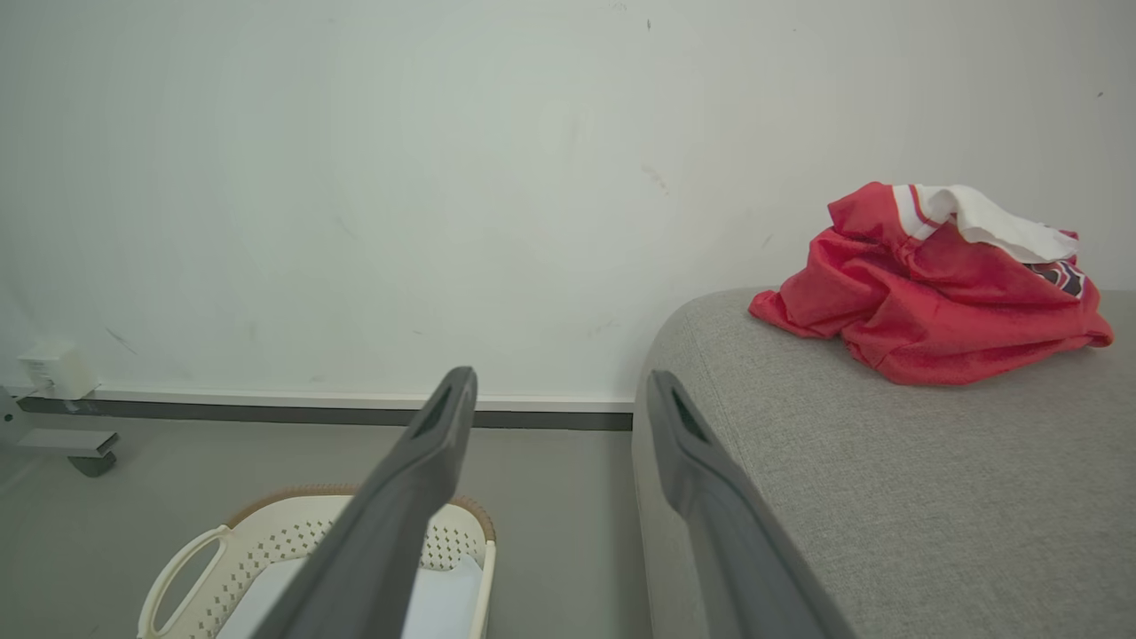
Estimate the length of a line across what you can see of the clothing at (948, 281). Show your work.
True size ≈ 12.4 cm
Edges: (905, 382), (985, 198)
Size in the image = √((985 - 905)² + (382 - 198)²) = 201 px
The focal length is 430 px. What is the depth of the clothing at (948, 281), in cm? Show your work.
Depth = focal length × true size / size in the image = 430 × 12.4 / 201 = 26.5 cm
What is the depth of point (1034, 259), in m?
0.266
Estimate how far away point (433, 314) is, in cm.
67.9
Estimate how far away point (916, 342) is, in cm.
27.4
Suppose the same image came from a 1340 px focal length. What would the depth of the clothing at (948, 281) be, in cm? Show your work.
Depth = focal length × true size / size in the image = 1340 × 12.4 / 201 = 82.7 cm
